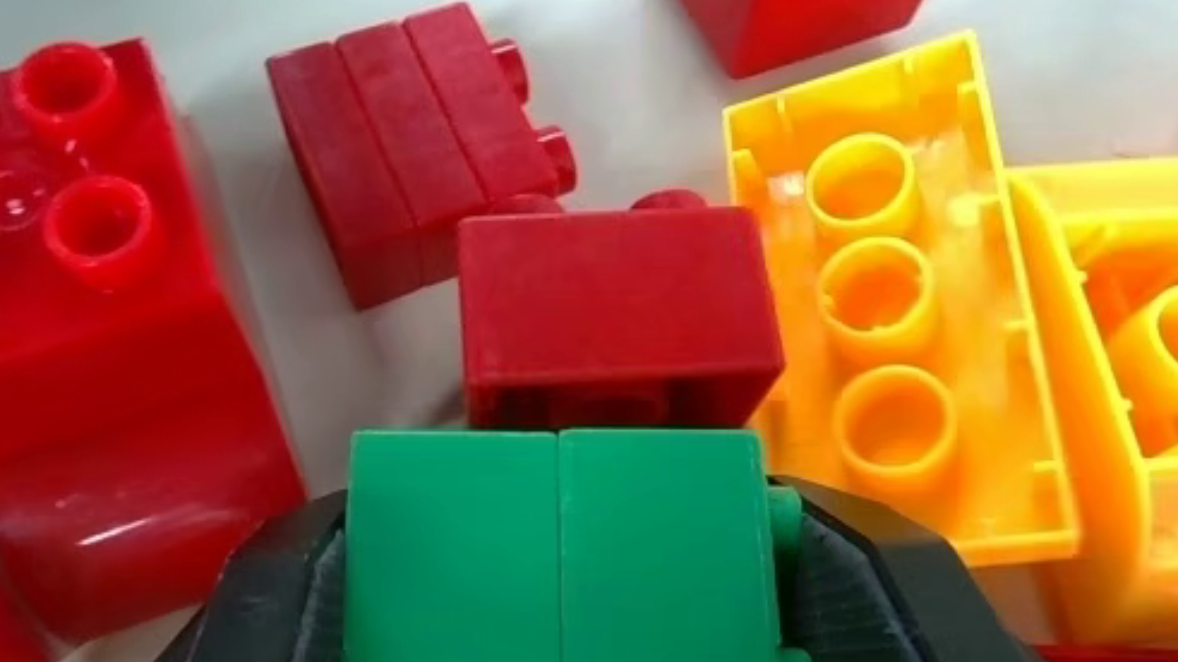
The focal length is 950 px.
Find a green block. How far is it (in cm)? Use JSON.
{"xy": [452, 617], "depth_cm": 8.1}
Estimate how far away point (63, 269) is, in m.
0.088
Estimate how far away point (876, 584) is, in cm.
7.3
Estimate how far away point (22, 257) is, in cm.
8.9
